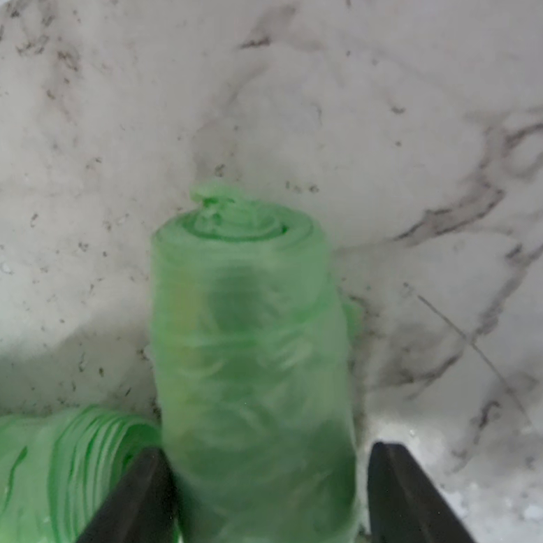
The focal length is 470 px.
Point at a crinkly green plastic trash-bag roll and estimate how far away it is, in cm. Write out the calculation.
Pixel: (249, 502)
Edges: (162, 418), (350, 400)
Span in pixels = √((350 - 162)² + (418 - 400)²) = 189 px
Real span ≈ 3.5 cm
Depth = focal length × real span / span in pixels = 470 × 3.5 / 189 = 8.7 cm
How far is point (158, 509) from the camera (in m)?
0.083
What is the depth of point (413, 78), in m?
0.092
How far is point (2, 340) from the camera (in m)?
0.139
